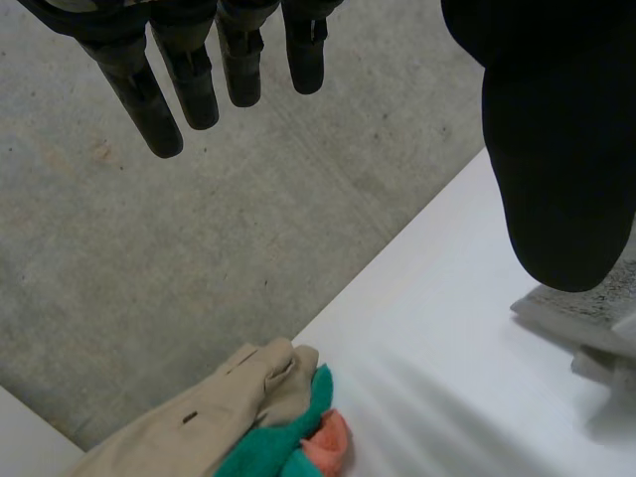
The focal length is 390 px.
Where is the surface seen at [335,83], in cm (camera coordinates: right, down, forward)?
(2.7, -26.5, 65.2)

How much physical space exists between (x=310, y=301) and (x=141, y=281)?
0.265 metres

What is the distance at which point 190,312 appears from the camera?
0.605 m

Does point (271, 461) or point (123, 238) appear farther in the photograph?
point (123, 238)

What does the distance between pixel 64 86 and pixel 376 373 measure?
568 mm

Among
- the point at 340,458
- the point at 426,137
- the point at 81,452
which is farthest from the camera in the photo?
the point at 426,137

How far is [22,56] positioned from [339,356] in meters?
0.589

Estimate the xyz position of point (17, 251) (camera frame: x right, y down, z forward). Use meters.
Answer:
(-0.421, 0.014, 0.540)

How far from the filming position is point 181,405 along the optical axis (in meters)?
0.422

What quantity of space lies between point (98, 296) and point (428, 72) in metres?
0.661

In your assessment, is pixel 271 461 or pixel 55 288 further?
pixel 55 288

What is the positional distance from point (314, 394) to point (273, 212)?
31.0 cm

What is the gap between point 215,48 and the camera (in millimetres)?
598

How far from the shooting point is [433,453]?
272mm

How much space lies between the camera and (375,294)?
0.556m

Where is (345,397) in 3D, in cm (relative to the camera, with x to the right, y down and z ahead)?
(2.7, 15.9, 39.9)

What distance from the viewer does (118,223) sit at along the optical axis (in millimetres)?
573

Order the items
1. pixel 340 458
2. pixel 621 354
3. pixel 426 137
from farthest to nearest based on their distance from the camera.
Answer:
pixel 426 137
pixel 340 458
pixel 621 354

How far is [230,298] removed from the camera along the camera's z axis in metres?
0.620

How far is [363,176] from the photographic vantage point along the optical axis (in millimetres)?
672

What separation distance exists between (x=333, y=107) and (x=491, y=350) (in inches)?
18.78

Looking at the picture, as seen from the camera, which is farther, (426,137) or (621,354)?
(426,137)

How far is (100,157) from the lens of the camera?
563mm
